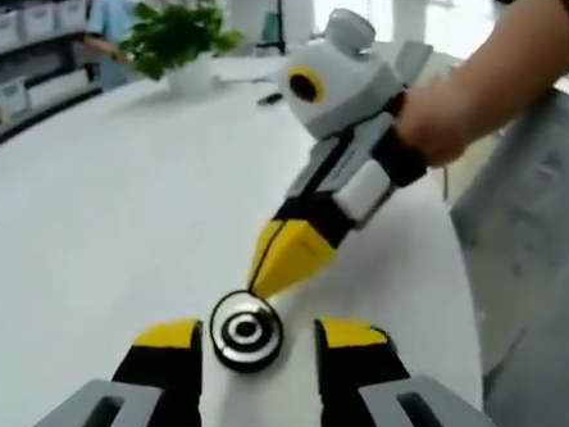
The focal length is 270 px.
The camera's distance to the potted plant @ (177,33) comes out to 566 millimeters.
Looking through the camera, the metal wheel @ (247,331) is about 151 millimeters away.
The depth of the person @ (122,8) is 1129 millimeters.
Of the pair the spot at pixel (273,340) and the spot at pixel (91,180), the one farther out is the spot at pixel (91,180).
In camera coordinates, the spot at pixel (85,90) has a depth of 1745 millimeters.
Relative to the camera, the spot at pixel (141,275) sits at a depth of 201 millimeters.
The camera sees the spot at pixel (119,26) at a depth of 1171 millimeters.
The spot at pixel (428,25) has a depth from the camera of 3314 millimeters.
